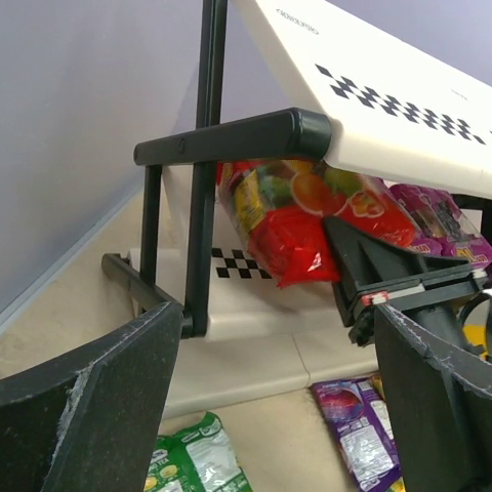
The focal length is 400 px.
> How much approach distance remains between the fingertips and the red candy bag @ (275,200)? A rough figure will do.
Approx. 0.16 m.
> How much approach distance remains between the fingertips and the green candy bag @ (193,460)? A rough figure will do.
Approx. 0.04 m.
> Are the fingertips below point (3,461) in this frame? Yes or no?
No.
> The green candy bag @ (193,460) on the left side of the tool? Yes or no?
Yes
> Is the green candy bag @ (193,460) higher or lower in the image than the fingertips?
Lower.
